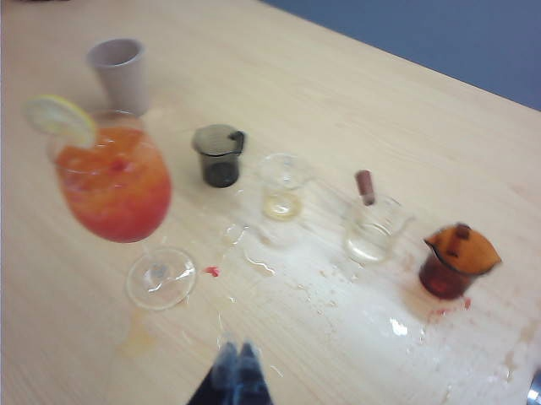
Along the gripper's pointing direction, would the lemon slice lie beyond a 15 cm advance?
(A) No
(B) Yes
B

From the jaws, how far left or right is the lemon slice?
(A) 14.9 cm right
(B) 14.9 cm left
B

